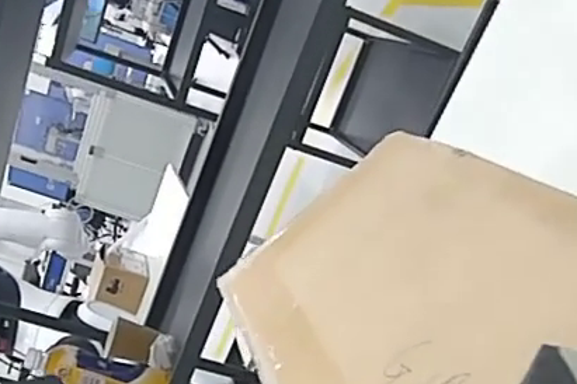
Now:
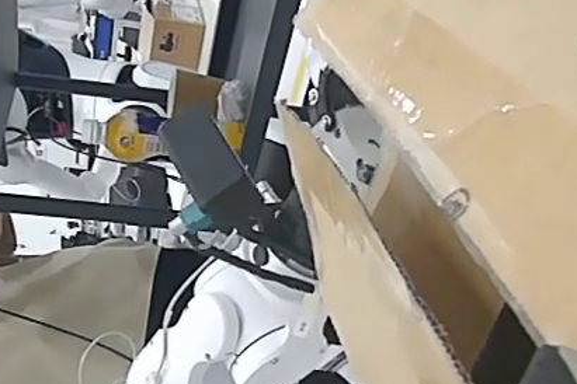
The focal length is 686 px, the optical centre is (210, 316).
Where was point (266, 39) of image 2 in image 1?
[199, 304]
